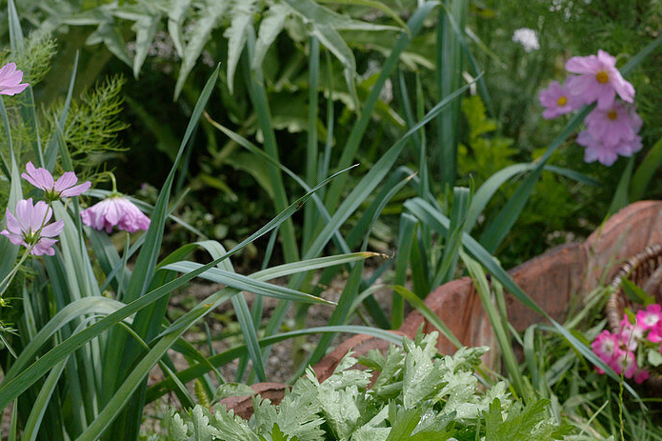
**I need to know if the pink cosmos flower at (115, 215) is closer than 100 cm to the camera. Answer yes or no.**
no

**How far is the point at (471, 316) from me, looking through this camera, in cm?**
Its depth is about 212.5 cm.

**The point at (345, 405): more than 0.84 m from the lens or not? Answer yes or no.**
yes

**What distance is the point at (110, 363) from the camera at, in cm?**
The camera is 163.5 cm from the point at (110, 363).

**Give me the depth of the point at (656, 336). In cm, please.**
Approximately 210.5 cm.

